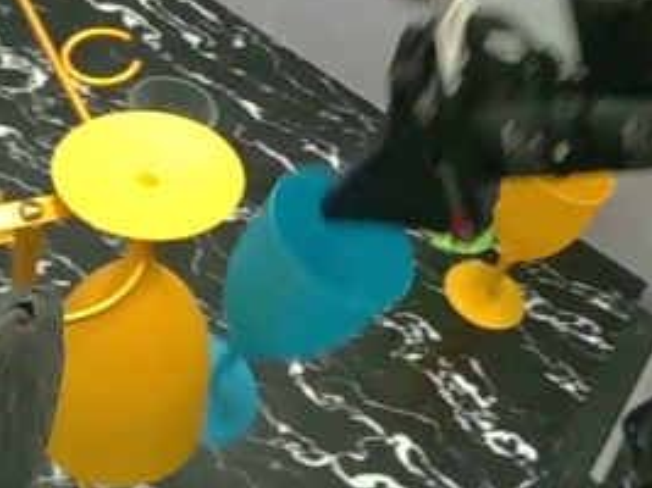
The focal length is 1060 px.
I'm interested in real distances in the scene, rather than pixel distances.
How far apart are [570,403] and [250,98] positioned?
1.363 ft

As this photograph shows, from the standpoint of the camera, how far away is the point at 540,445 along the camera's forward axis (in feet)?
2.750

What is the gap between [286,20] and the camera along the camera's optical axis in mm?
1082

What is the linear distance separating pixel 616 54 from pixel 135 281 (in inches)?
8.69

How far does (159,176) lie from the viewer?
42.9cm

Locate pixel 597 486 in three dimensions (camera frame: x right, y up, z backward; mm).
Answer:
(208, -185, -806)

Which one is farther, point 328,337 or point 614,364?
point 614,364

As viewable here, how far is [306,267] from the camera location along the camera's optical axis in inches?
22.47

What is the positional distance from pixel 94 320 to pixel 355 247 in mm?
167

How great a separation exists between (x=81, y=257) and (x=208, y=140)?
413 millimetres

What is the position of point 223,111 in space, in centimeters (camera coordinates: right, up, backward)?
(-9.5, 12.6, -100.0)

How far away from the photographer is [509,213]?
0.852 meters

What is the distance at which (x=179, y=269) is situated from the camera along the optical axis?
33.45 inches

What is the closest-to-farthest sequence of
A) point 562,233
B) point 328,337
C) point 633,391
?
1. point 328,337
2. point 562,233
3. point 633,391

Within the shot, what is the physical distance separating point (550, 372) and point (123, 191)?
0.561 m

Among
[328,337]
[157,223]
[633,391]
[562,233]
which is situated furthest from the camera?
[633,391]

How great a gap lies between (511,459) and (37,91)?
515mm

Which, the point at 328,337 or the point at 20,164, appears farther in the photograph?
the point at 20,164

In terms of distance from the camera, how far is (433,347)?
0.876 m

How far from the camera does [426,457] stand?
79.9 centimetres

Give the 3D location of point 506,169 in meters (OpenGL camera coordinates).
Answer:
(0.086, 0.036, -0.497)

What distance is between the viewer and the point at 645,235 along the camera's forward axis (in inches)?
38.97
